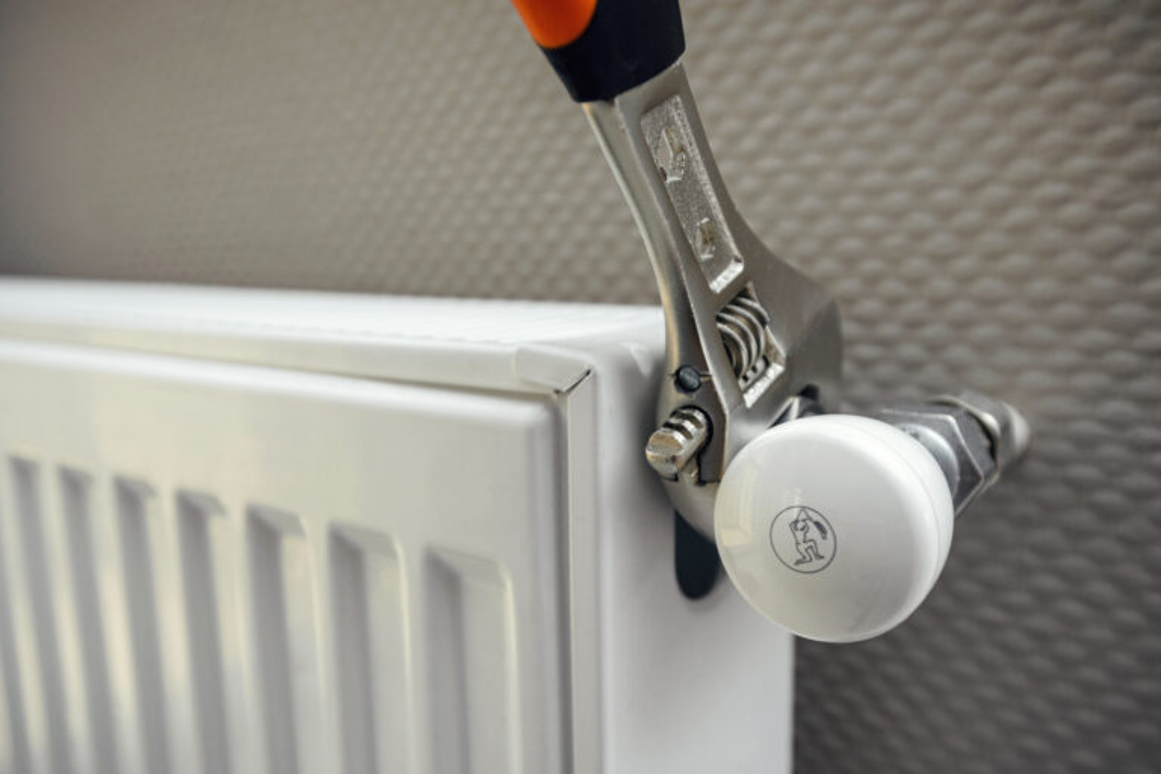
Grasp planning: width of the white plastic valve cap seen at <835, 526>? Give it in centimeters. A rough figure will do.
4 cm
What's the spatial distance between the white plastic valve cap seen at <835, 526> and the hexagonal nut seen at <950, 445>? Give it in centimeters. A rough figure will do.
5 cm
